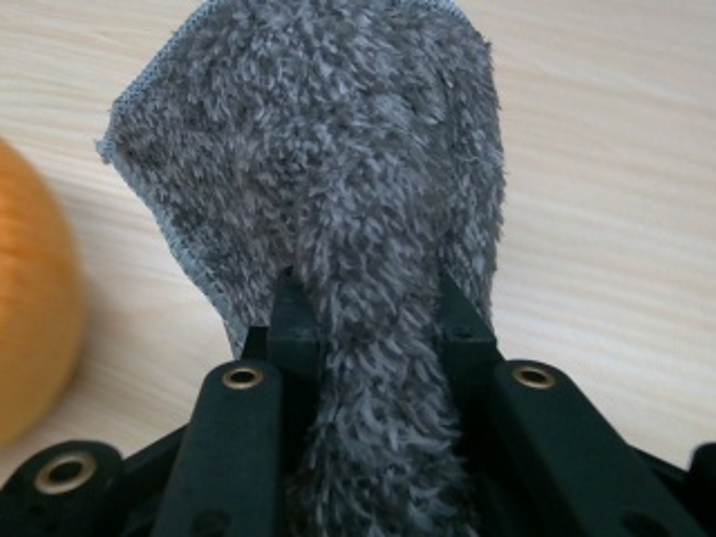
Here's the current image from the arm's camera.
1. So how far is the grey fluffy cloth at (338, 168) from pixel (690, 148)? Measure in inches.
about 10.8 inches
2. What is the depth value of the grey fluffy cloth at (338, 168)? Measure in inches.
about 3.6 inches
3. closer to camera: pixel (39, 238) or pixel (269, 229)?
pixel (269, 229)
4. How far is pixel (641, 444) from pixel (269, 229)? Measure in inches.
about 7.1 inches
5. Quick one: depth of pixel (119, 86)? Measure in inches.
about 11.6 inches
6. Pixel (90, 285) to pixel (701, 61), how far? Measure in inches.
about 15.2 inches
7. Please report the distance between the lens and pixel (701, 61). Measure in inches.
about 12.8 inches
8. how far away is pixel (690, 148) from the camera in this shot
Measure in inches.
about 11.2 inches
